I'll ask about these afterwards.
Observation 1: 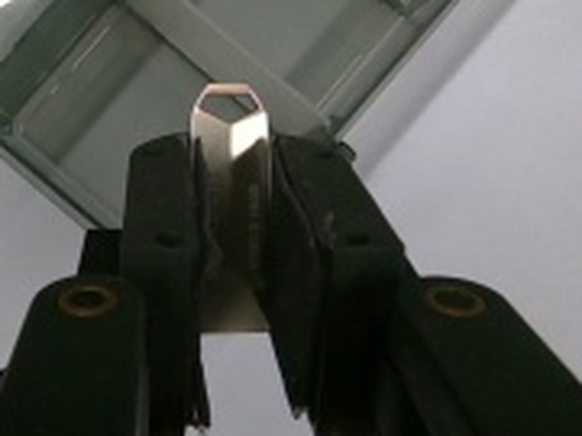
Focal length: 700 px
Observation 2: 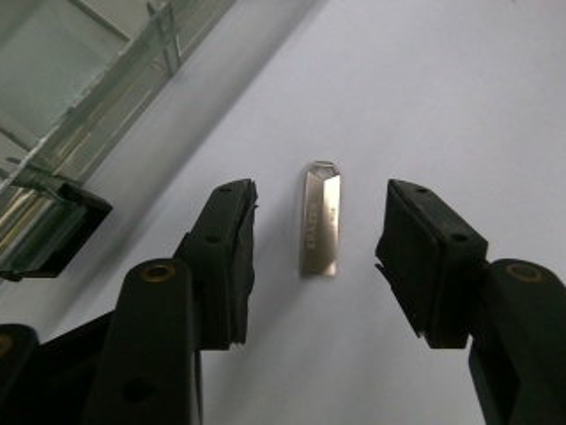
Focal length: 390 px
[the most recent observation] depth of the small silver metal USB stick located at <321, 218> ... 5.1 inches.
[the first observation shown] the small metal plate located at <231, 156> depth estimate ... 3.4 inches.
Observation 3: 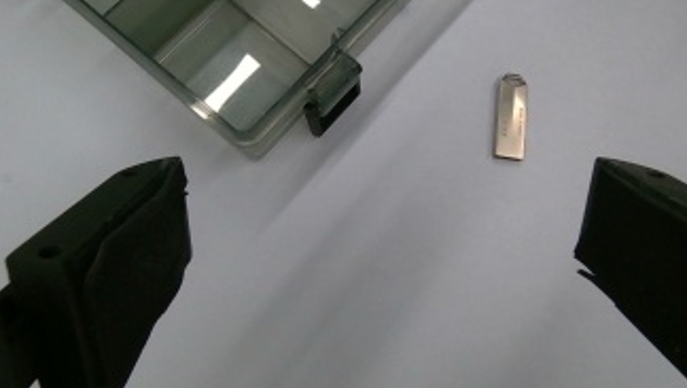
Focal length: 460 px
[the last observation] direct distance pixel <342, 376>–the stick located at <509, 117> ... 5.0 inches.
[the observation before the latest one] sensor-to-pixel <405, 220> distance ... 3.3 inches.
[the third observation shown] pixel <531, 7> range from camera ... 8.3 inches.
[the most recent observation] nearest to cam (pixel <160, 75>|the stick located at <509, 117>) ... Pixel <160, 75>.
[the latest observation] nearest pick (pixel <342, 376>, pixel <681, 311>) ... Pixel <681, 311>.
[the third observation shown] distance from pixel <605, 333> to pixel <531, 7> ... 5.8 inches.
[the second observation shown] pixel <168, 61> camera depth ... 4.6 inches.
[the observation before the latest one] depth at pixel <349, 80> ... 5.5 inches.
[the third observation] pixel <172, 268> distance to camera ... 3.4 inches.
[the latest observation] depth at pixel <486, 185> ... 7.6 inches.
